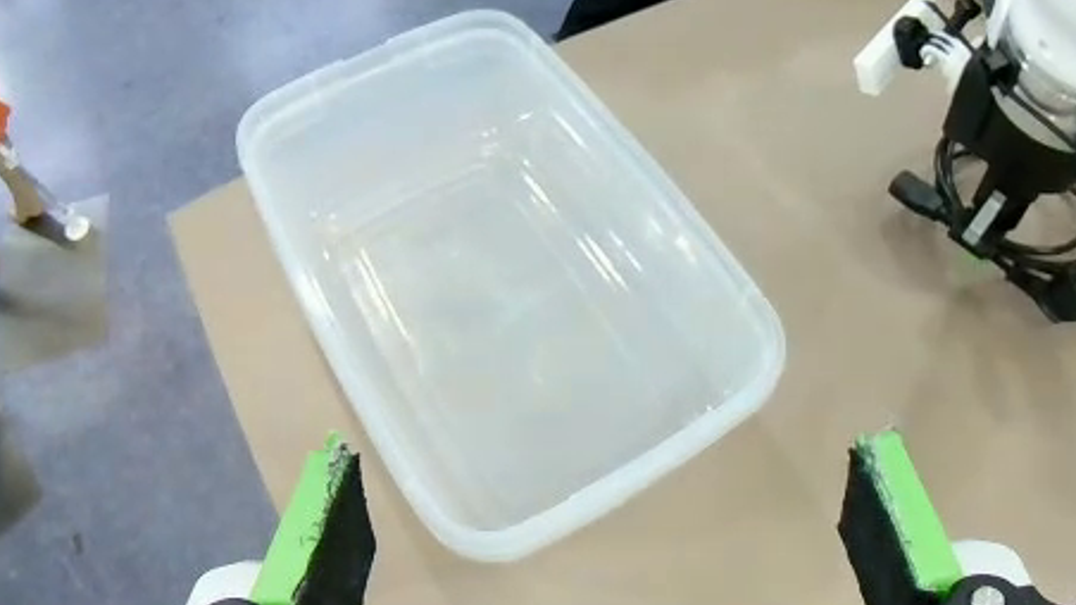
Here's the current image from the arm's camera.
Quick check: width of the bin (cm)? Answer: Approx. 22 cm
